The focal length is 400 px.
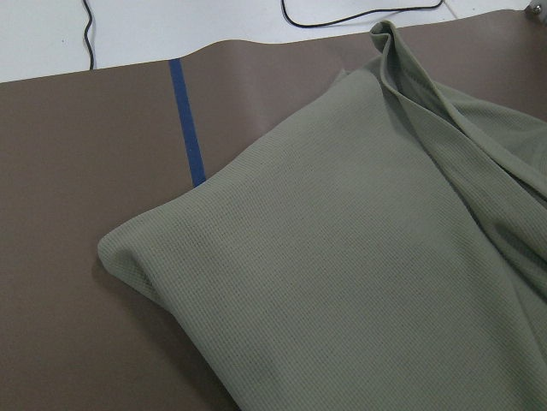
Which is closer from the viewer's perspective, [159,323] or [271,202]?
[159,323]

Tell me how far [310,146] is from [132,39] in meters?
0.339

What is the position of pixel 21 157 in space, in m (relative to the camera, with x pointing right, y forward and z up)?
(-0.189, 0.297, 0.037)

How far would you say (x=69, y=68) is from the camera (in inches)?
19.01

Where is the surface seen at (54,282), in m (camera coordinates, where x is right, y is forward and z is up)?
(-0.140, 0.253, -0.048)

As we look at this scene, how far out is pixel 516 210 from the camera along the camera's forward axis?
0.913ft

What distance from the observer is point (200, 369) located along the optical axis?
233 millimetres

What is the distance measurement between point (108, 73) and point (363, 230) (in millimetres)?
253

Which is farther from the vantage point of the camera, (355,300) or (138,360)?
(355,300)

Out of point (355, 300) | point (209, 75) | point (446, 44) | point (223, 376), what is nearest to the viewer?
point (223, 376)

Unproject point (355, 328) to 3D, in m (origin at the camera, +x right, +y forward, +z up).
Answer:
(0.050, 0.247, -0.075)

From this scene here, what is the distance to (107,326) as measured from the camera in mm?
242

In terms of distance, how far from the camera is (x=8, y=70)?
47.6 centimetres

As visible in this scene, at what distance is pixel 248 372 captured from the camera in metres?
0.231

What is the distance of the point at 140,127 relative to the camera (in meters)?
0.317

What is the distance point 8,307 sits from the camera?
244mm

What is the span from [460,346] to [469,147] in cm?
15.1

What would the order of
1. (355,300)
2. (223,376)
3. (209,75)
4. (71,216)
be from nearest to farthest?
(223,376), (355,300), (71,216), (209,75)

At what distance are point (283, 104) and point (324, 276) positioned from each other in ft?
0.505

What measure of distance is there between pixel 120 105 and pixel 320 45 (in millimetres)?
189

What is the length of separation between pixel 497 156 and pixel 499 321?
13.3cm

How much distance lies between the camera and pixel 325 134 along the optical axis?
318 mm

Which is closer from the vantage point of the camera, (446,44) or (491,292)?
(491,292)
